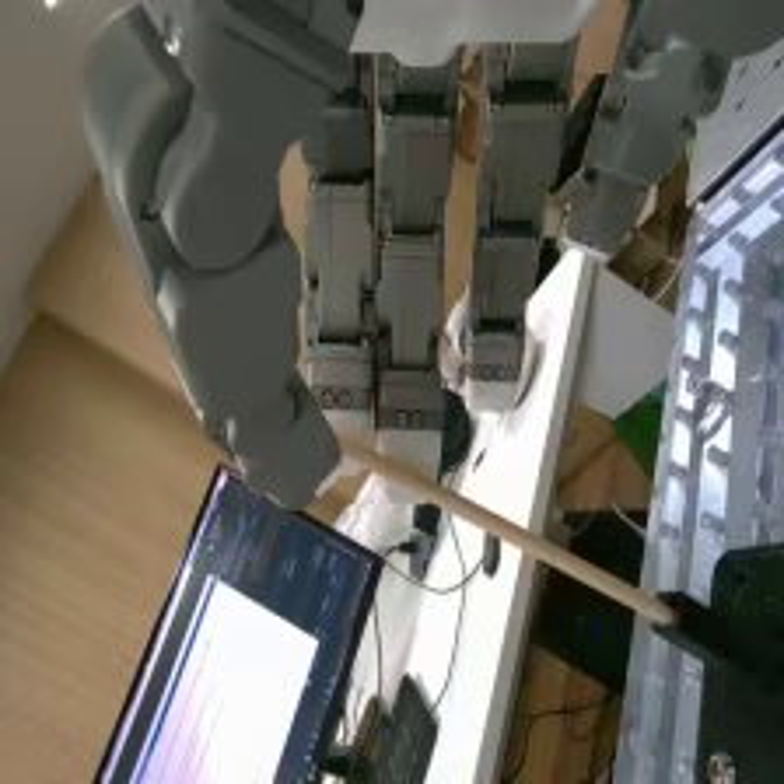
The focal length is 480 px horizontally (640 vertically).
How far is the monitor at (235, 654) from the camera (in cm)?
78.6
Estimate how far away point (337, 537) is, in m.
0.839
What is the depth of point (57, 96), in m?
2.176
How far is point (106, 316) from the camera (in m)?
2.391
